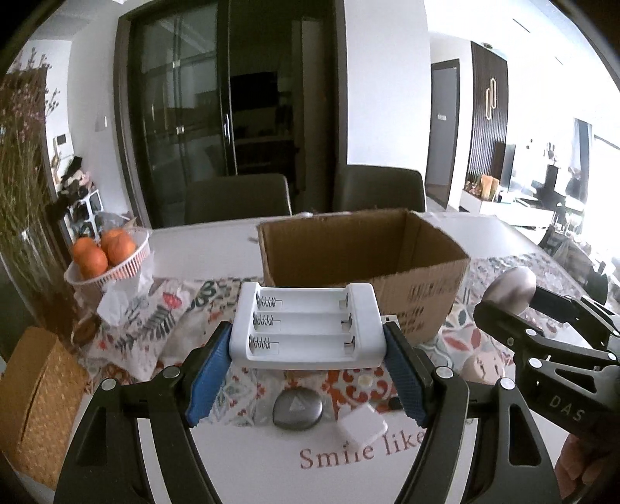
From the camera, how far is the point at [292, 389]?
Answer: Roughly 9.7 in from the viewpoint.
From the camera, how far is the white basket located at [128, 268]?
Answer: Roughly 16.0 in from the viewpoint.
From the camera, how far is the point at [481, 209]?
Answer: Roughly 80.8 in from the viewpoint.
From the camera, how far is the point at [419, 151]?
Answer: Roughly 55.2 in from the viewpoint.
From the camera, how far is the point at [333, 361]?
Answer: Roughly 4.1 in from the viewpoint.
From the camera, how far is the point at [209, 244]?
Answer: Roughly 23.1 in from the viewpoint.
